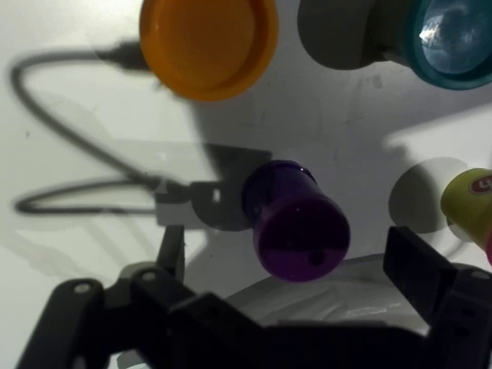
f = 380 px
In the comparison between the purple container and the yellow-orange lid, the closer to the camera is the yellow-orange lid.
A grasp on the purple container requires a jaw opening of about four centimetres.
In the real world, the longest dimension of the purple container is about seven centimetres.
